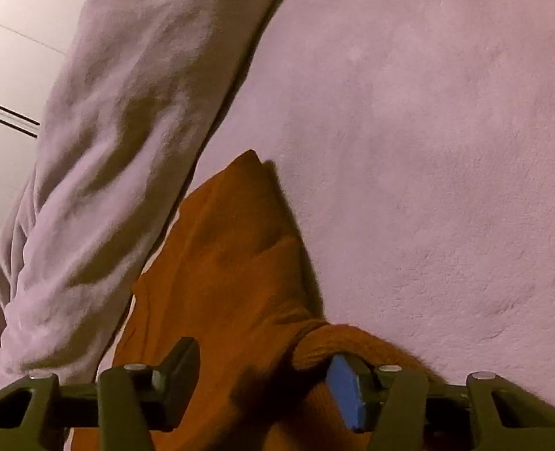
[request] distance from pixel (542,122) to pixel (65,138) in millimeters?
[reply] 426mm.
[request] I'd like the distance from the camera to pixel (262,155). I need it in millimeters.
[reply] 290mm.
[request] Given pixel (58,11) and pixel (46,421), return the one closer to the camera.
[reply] Pixel (46,421).
